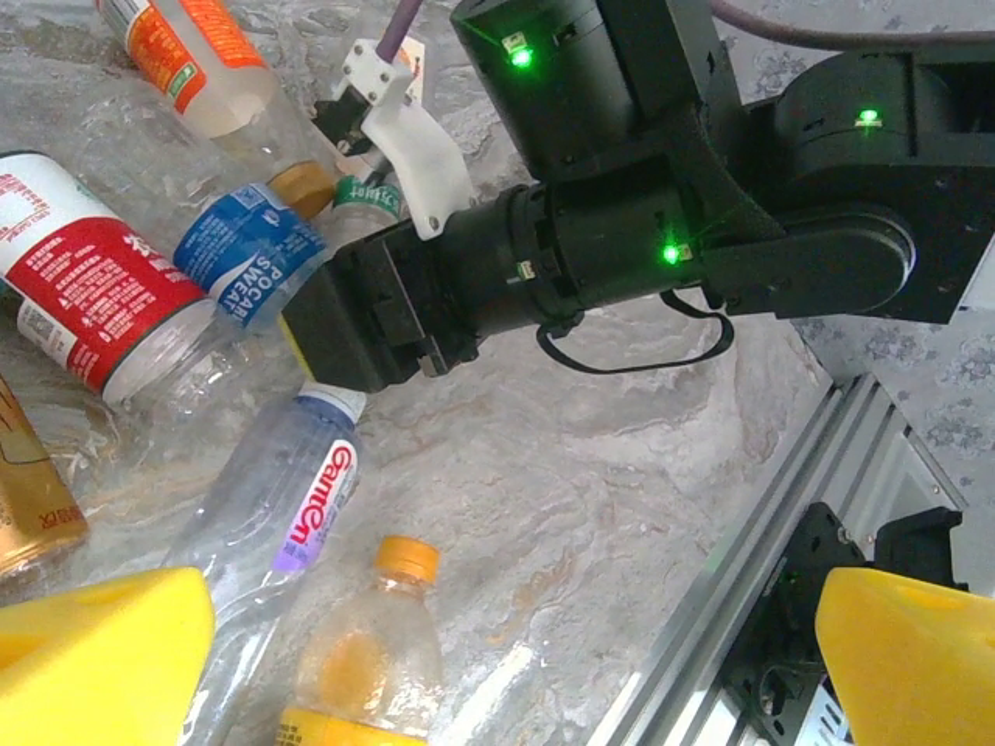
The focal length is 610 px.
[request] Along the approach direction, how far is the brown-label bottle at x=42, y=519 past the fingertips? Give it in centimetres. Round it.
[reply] 10 centimeters
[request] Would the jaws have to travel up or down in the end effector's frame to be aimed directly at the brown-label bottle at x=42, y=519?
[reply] down
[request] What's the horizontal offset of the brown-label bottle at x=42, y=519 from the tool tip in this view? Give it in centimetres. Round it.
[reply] left: 16 centimeters
